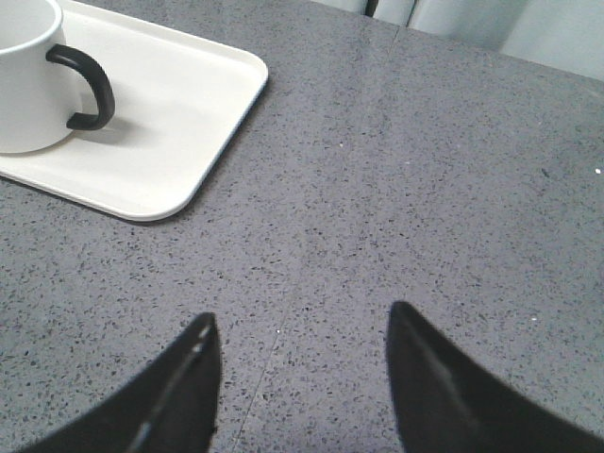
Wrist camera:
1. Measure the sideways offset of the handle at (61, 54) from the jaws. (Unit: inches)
left 6 in
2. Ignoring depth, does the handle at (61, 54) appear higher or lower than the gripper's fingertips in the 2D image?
higher
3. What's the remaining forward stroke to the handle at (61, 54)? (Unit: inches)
~9 in
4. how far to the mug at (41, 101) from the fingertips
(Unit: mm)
~298 mm
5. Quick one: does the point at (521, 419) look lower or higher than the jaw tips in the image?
lower
